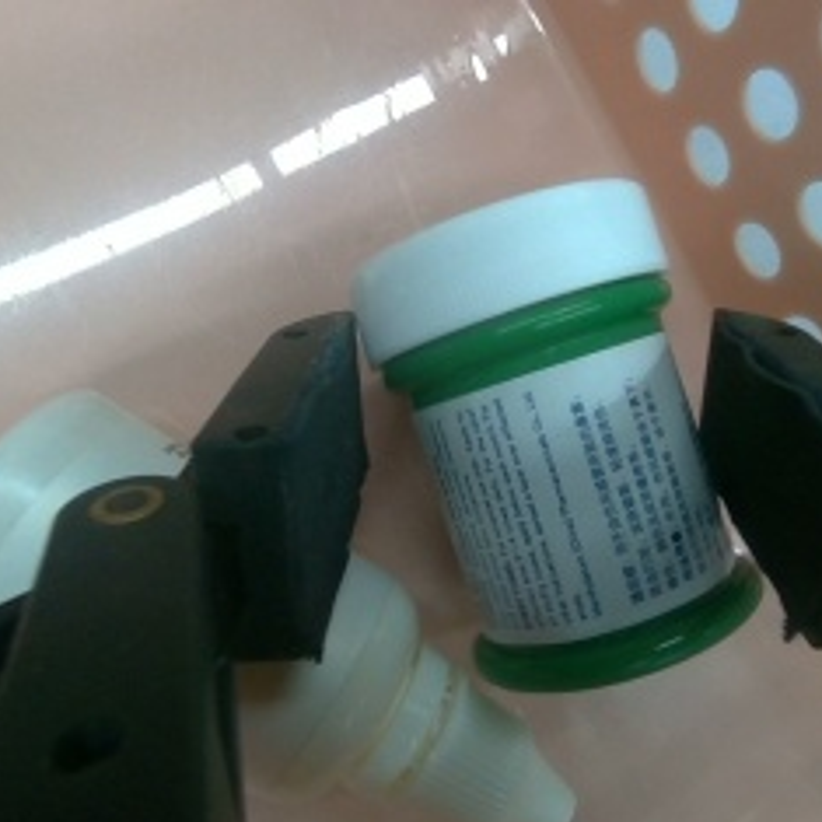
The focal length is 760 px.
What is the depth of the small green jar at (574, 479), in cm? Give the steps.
Real size ≈ 5.6 cm
Opposite edges: (484, 208), (639, 672)
Size in pixels = √((639 − 484)² + (672 − 208)²) = 489 px
Depth = focal length × real size ÷ size in pixels = 760 × 5.6 ÷ 489 = 8.7 cm
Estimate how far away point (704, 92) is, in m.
0.101
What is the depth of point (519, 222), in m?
0.088
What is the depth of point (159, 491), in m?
0.070
